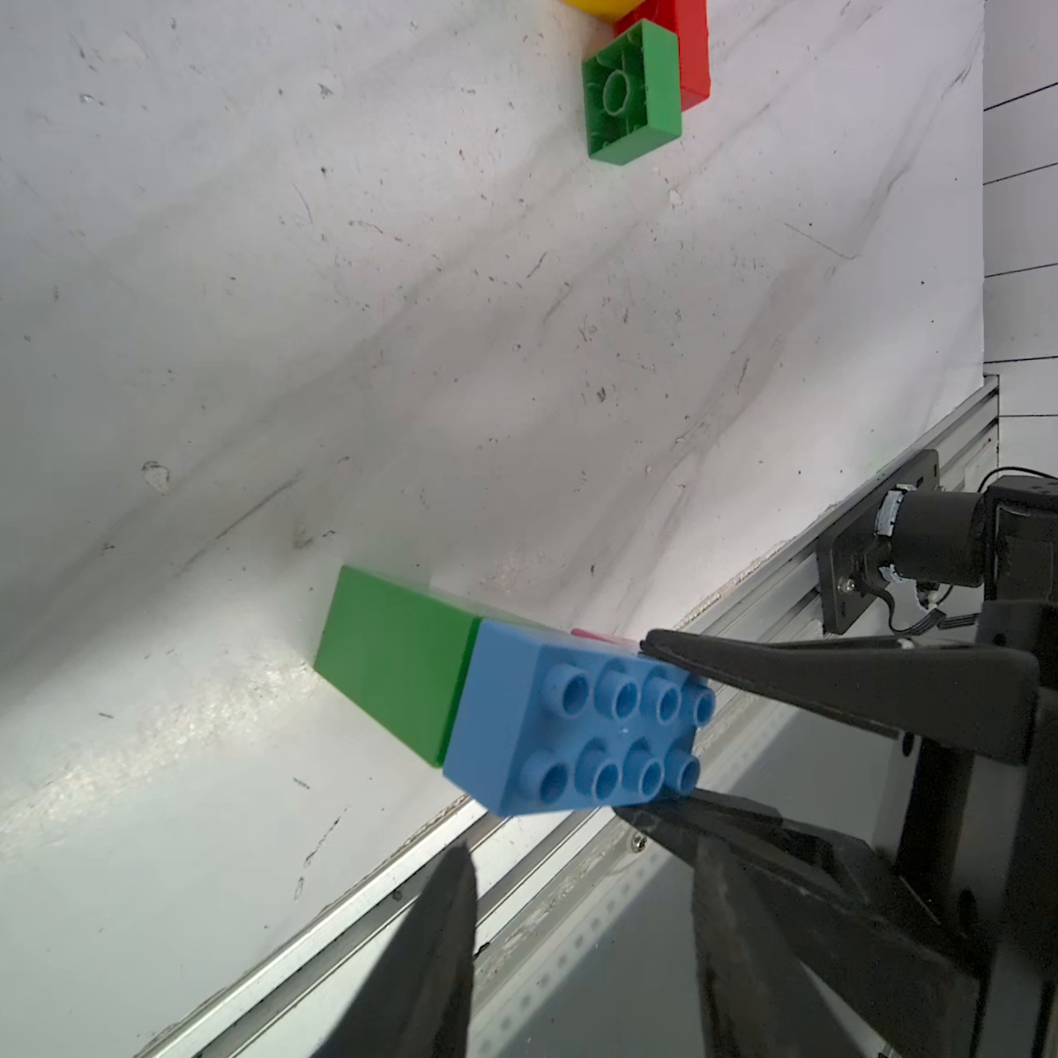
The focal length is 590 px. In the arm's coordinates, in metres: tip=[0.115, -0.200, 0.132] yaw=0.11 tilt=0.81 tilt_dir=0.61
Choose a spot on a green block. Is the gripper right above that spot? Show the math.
Green block: at (634, 104)
Where the gripper would land: (407, 756)
Error right in the image ≈ 0.120 m
Error up in the image ≈ 0.183 m
Image right, in the arm's axes = (cos(yaw), sin(yaw)) = (cos(0.11), sin(0.11)) = (0.994, 0.110)
Image up, in the arm's axes = (-sin(yaw), cos(yaw)) = (-0.110, 0.994)
Move = error right * image right + error up * image up = 0.120 * (0.994, 0.110) + 0.183 * (-0.110, 0.994) = (0.099, 0.195) m
Target = tip + move = (0.115, -0.200) + (0.099, 0.195) = (0.214, -0.005) m
Distance to move = sqrt(0.099^2 + 0.195^2) = 0.219 m
Lined up (within 0.02 m)? 0.219 >= 0.02, so no
